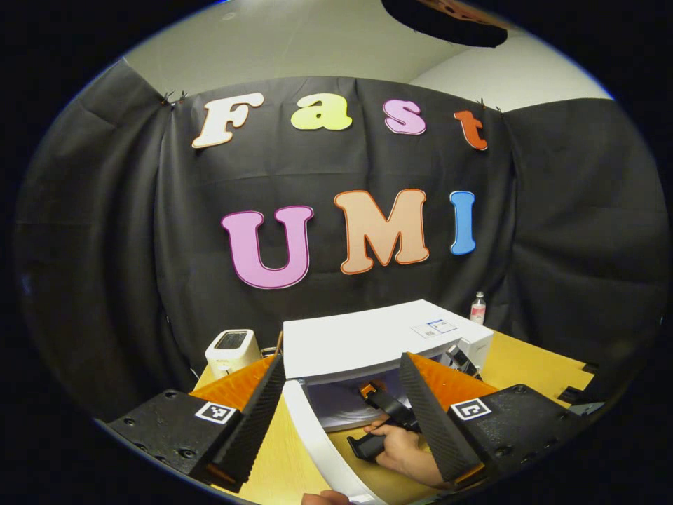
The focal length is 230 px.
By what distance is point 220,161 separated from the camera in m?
0.658

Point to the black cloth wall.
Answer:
[103,245]

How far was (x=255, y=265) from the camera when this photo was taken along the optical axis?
701mm

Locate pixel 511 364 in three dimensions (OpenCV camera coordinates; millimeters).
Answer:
(544, 390, 451)

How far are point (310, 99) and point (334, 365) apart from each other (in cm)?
98.5

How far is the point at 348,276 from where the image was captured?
752mm

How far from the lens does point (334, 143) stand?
2.379 ft

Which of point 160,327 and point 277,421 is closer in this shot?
point 277,421

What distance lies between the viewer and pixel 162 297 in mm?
626

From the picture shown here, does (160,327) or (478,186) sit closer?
(160,327)

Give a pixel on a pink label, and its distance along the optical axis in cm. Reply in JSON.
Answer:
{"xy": [479, 309], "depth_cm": 70.2}

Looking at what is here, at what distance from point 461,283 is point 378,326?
1.901ft

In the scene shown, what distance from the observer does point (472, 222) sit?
83.7 centimetres

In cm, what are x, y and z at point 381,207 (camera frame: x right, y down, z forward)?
(15.4, -18.0, 75.6)

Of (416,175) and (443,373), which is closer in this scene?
(443,373)

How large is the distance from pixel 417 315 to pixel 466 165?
0.813m

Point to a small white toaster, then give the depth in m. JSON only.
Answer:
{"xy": [233, 351], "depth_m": 0.503}

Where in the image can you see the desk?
(538, 371)

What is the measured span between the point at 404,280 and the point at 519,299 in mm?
710

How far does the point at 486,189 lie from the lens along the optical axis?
85.4 centimetres

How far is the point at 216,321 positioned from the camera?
68.7cm
